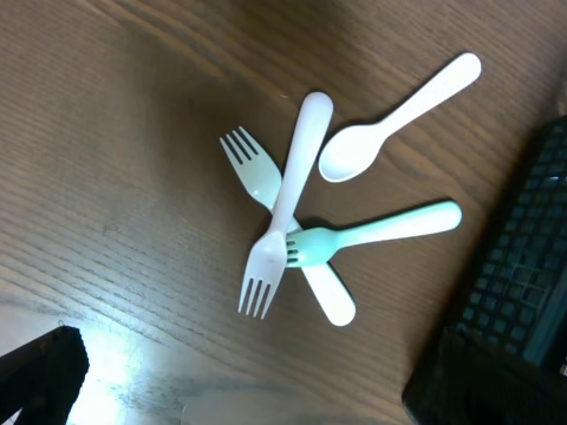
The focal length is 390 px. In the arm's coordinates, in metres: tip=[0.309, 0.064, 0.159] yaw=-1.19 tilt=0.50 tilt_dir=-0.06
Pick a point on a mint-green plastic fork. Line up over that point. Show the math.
Mint-green plastic fork: at (315, 243)
Going straight down, the gripper lands at: (199, 259)
Error right in the image: about 0.079 m
Error up in the image: about 0.011 m
Image right, in the arm's axes = (cos(yaw), sin(yaw)) = (cos(-1.19), sin(-1.19)) = (0.372, -0.928)
Image up, in the arm's axes = (-sin(yaw), cos(yaw)) = (0.928, 0.372)
Move = error right * image right + error up * image up = 0.079 * (0.372, -0.928) + 0.011 * (0.928, 0.372) = (0.040, -0.069) m
New position = tip + move = (0.309, 0.064) + (0.040, -0.069) = (0.349, -0.005) m
Distance to move = sqrt(0.040^2 + (-0.069)^2) = 0.080 m
Lined up before moving (within 0.02 m)? 0.080 >= 0.02, so no
